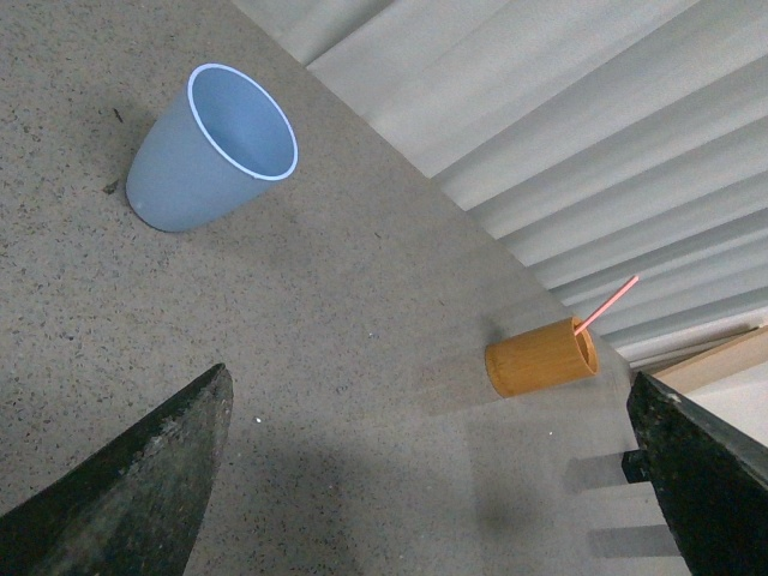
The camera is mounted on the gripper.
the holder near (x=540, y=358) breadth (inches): 2.9
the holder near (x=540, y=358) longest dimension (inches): 5.7
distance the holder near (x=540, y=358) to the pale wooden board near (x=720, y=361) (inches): 29.0
